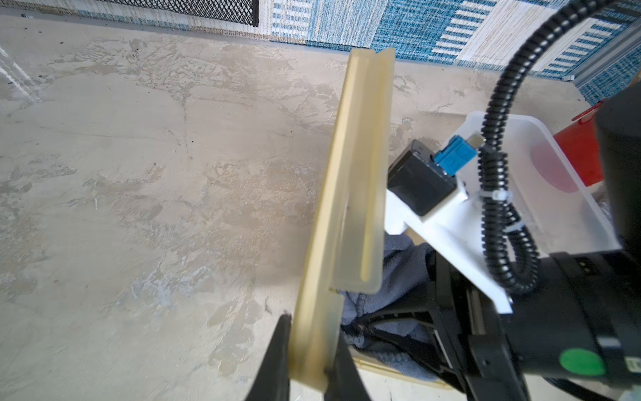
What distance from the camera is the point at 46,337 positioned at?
6.83 inches

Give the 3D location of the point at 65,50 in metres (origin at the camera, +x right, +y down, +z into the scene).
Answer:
(-0.338, -0.187, 0.279)

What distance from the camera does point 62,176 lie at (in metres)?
0.221

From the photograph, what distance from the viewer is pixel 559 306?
122mm

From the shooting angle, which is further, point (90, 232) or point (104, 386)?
point (90, 232)

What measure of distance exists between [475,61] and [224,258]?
637mm

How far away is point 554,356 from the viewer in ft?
0.395

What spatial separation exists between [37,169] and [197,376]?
0.252 m

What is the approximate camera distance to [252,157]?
0.283 metres

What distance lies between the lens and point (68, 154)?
0.754 ft

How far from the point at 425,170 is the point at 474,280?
0.061 m

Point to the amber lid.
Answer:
[346, 207]

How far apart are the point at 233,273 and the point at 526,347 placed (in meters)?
0.217

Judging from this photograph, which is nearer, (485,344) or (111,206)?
(485,344)

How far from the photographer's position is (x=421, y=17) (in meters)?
0.423

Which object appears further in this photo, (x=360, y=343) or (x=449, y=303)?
(x=360, y=343)

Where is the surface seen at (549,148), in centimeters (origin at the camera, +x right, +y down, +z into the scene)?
(33.0, -7.1, 34.8)

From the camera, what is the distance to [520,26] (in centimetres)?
47.3
